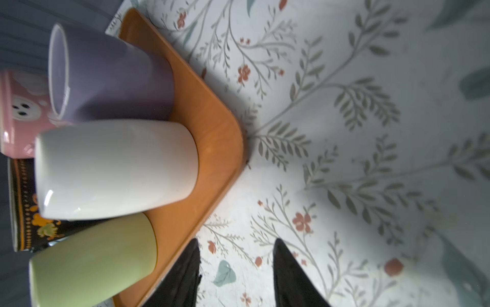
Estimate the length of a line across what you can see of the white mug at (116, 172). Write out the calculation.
Physical span: about 7.3 cm
Edge pixels: (112, 120), (120, 215)
Span in pixels = sqrt((120 - 112)^2 + (215 - 120)^2) = 95 px
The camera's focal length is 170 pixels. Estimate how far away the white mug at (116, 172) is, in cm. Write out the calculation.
Distance = focal length * physical span / span in pixels = 170 * 7.3 / 95 = 13.1 cm
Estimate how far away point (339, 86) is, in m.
0.102
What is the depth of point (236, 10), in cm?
14.3
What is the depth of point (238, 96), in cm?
14.5
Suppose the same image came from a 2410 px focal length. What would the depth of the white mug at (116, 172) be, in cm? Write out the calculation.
Distance = focal length * physical span / span in pixels = 2410 * 7.3 / 95 = 185.2 cm
